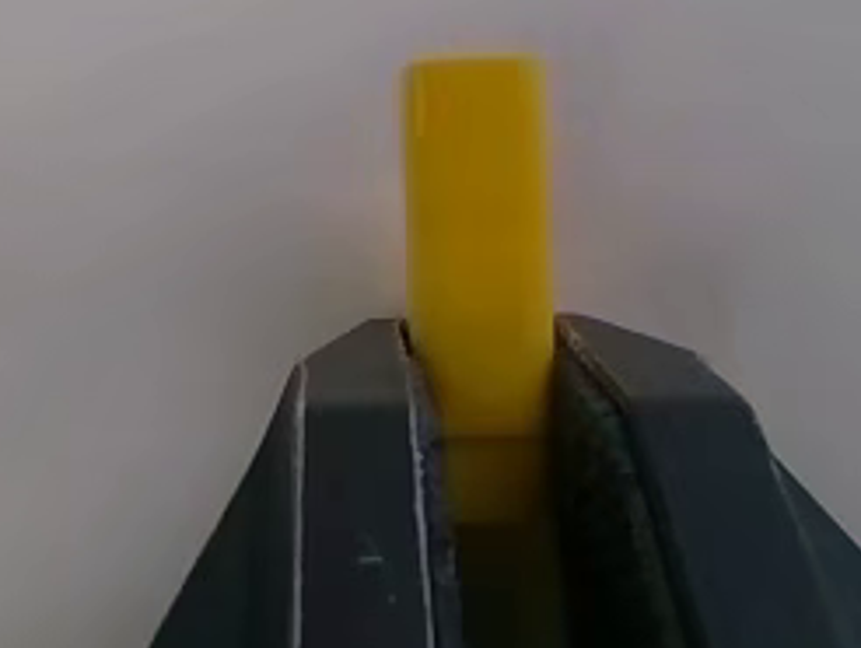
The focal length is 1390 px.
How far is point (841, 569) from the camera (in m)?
0.07
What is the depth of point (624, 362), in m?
0.08
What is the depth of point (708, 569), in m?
0.07
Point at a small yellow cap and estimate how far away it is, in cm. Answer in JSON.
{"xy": [474, 232], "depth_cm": 9.1}
